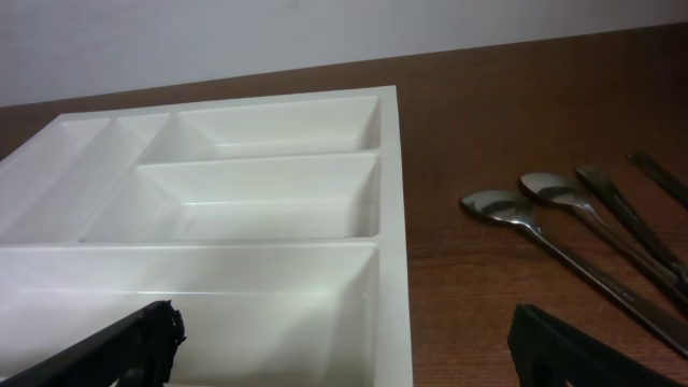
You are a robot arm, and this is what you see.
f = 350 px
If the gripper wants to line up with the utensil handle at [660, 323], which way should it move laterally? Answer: right
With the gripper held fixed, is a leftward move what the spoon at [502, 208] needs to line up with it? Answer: Yes.
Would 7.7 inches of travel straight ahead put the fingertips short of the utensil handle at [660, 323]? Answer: No.
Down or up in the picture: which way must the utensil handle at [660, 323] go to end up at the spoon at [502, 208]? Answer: up
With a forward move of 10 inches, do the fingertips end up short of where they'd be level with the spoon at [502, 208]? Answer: No.
